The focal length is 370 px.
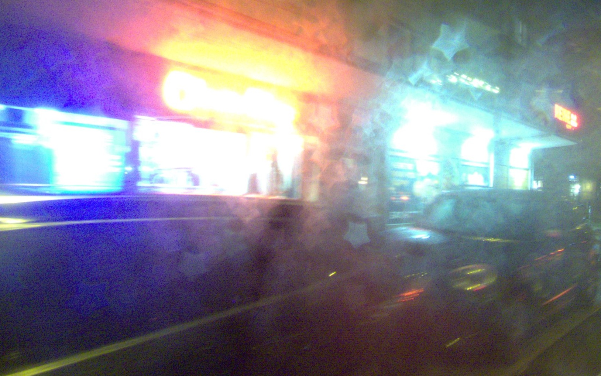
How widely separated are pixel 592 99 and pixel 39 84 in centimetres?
4795

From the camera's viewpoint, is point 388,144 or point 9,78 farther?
point 388,144

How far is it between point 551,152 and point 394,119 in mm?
38186

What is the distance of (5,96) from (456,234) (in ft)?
20.2

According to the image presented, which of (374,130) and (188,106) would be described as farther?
(374,130)

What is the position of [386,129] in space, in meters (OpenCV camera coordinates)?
(2.44, -1.58, 10.27)

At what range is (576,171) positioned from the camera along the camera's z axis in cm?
3804

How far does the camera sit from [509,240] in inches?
149

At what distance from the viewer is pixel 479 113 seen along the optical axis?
34.9ft

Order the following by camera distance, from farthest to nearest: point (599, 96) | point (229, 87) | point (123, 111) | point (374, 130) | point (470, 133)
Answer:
point (599, 96)
point (470, 133)
point (374, 130)
point (123, 111)
point (229, 87)

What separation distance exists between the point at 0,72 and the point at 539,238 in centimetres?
711

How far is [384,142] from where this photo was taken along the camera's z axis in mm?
10167

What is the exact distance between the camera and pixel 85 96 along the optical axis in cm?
583

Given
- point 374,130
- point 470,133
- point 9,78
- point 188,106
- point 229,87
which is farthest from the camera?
point 470,133

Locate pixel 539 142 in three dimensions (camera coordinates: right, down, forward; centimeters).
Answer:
(1039, -191, 1561)

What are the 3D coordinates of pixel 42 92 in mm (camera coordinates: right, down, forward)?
(-3745, -1335, 5490)

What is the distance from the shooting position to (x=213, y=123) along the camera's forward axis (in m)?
7.61

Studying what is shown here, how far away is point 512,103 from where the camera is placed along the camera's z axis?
14445mm

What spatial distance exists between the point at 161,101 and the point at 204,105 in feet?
2.51

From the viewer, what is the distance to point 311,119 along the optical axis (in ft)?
28.2

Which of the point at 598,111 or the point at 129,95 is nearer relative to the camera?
the point at 129,95

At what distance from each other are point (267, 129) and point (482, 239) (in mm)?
5578

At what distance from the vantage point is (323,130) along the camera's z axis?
8783 millimetres
